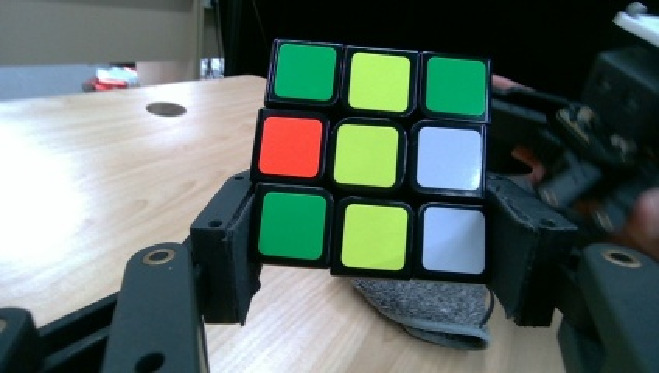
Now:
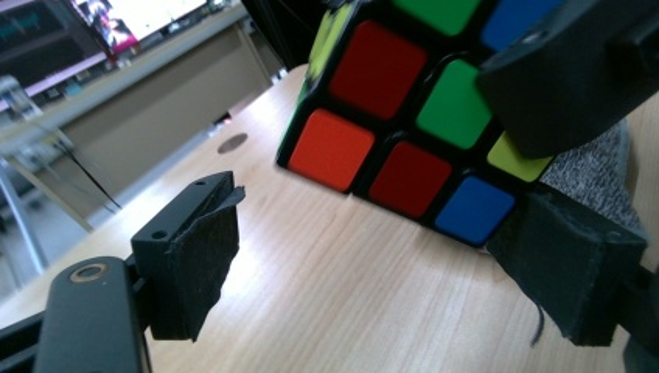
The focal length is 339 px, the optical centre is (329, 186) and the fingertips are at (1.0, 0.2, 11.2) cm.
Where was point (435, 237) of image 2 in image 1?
[345, 289]
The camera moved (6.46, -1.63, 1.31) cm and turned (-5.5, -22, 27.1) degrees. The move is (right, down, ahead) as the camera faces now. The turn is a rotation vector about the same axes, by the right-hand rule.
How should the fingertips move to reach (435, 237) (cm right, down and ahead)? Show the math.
Same point in image 1: (345, 289)
Lens distortion: small
With the camera's turn undone = (345, 289) rotated by (5.5, 22, -27.1) degrees = (522, 213)
Disparity in x = 522 − 435 = 87 px
Pixels from centre = 522 − 329 = 193 px
Depth = (focal length × move right − pixels from centre × move ahead) ÷ disparity = (339 × 6.46 − 193 × 1.31) ÷ 87 = (2189.94 − 252.83) ÷ 87 = 1937.11 ÷ 87 = 22.3 cm
Right of the camera = (x − centre x) × depth ÷ focal length = (435 − 329) × 22.3 ÷ 339 = 7.0 cm
Down from the camera = (y − centre y) × depth ÷ focal length = (237 − 186) × 22.3 ÷ 339 = 3.4 cm
Offset = (right, down, depth) − fingertips = (7.0, 3.4, 22.3) − (1.0, 0.2, 11.2) = (6.0, 3.2, 11.1) cm
Between the fingers? no
